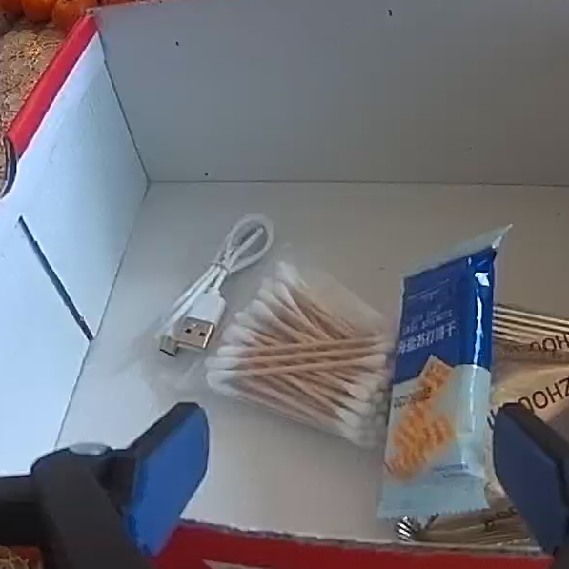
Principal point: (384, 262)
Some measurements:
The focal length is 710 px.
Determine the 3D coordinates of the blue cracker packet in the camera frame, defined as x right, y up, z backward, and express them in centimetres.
(2.7, -4.0, -22.3)
